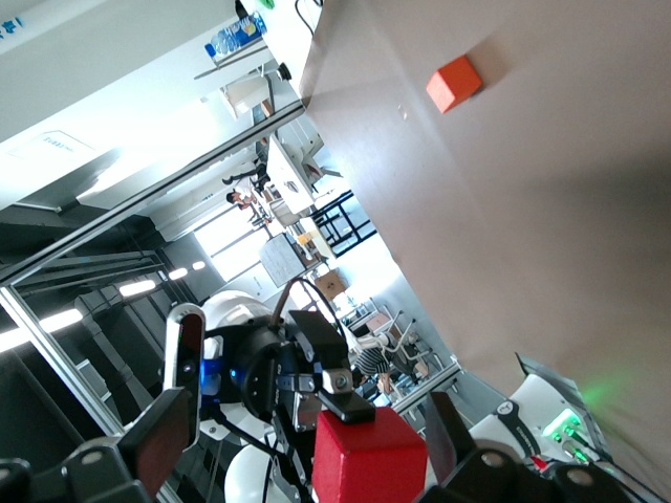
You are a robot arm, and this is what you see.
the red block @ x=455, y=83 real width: 6.8 cm.
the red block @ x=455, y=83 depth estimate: 56.9 cm.
